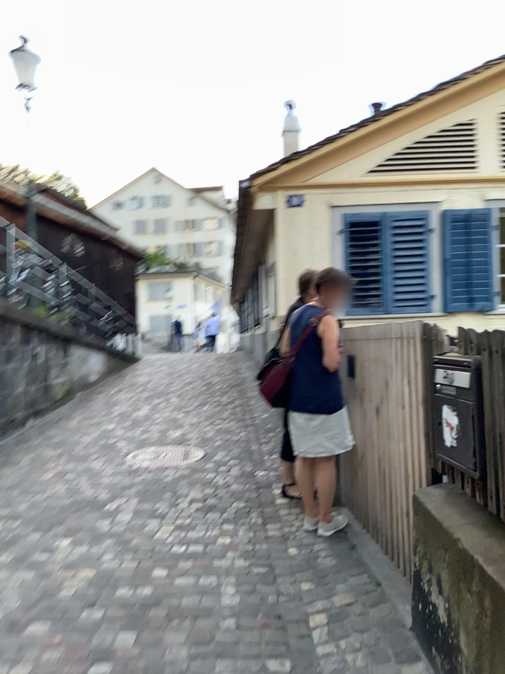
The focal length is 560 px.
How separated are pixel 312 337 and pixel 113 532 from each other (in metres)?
1.68

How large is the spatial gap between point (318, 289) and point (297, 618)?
1814 mm

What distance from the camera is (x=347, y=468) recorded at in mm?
3652

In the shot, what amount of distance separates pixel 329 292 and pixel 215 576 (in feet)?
5.62

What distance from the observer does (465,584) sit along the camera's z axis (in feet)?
5.59

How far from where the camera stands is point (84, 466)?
466 centimetres

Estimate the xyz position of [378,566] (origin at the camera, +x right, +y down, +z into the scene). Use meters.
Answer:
(0.63, 1.17, 2.79)

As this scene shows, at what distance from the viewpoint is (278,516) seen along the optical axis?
3.62m

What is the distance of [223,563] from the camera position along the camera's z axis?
298 centimetres

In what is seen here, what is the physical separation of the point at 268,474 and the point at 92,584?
78.1 inches

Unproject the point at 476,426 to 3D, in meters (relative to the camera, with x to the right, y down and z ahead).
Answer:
(0.74, 0.32, 1.85)

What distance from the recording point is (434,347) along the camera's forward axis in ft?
6.92

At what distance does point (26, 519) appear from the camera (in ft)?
11.7

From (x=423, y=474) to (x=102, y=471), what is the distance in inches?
118

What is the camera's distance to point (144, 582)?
2.78 meters

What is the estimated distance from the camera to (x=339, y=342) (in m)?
3.36

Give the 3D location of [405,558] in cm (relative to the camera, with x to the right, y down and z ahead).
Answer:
(67, 100, 245)

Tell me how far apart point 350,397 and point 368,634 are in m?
1.40
